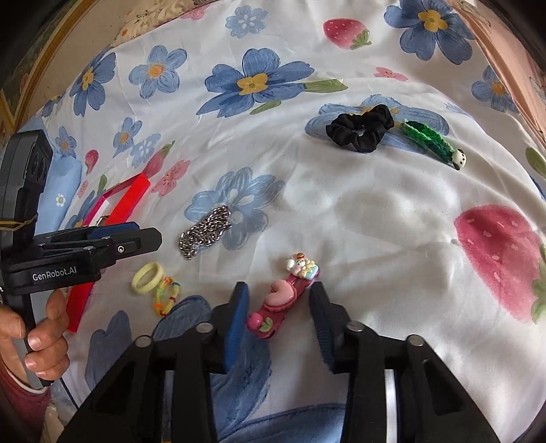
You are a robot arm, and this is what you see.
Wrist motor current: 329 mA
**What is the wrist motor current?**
The wrist motor current is 329 mA.

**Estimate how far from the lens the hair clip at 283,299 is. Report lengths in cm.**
11.5

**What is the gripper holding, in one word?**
Nothing

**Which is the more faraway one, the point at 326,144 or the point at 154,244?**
point at 326,144

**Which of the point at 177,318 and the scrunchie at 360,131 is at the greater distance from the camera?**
scrunchie at 360,131

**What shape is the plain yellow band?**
It is a ring.

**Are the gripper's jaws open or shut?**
The gripper's jaws are open.

